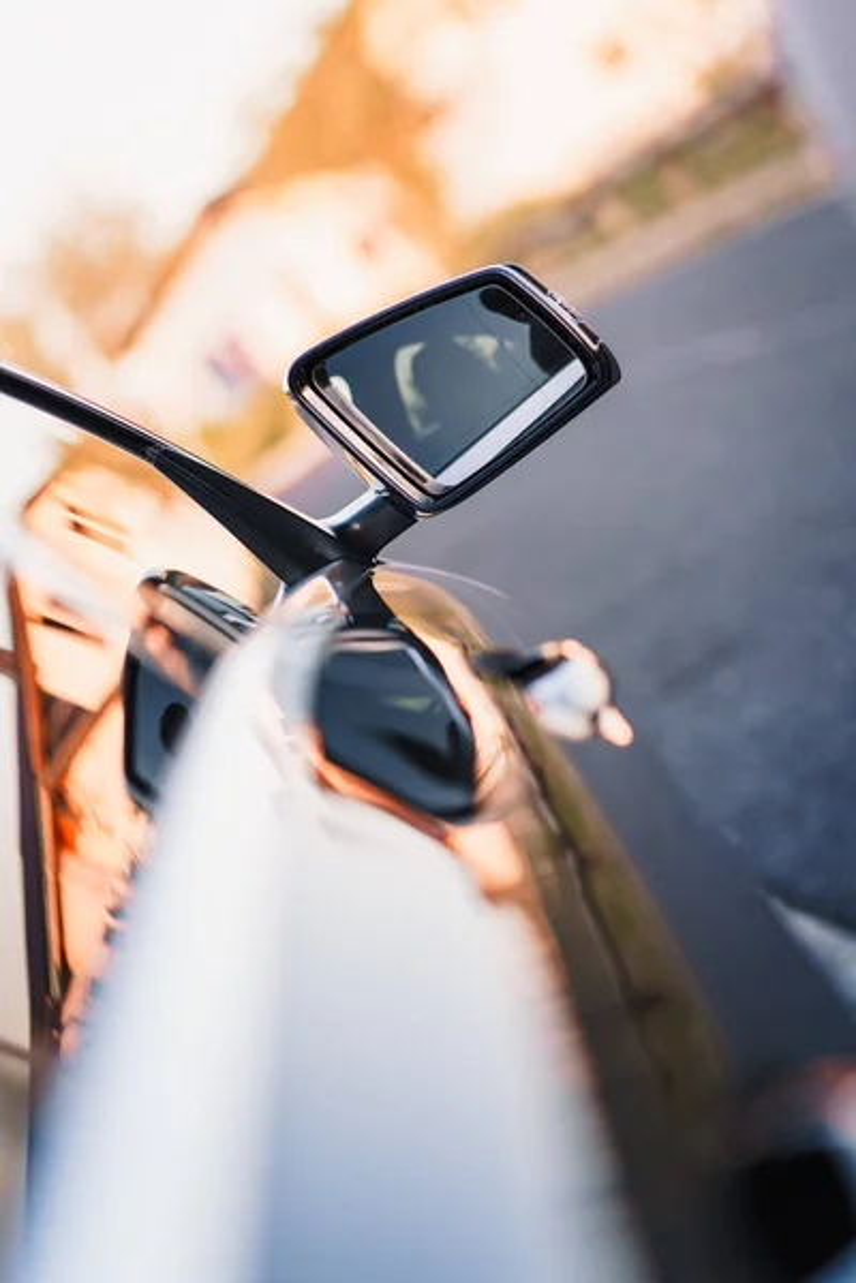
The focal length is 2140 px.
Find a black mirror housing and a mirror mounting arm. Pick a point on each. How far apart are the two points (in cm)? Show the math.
Black mirror housing: at (452, 385), depth ≈ 131.1 cm
Mirror mounting arm: at (369, 522), depth ≈ 124.2 cm
Offset in the image plane ≈ 10.1 cm
Depth offset = 131.1 − 124.2 = 6.9 cm
Distance = √(offset in the image plane² + depth offset²) = √(10.1² + 6.9²) = 12.2 cm
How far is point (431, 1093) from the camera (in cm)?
79.6
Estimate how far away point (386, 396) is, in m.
1.293
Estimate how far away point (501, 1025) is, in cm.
81.8
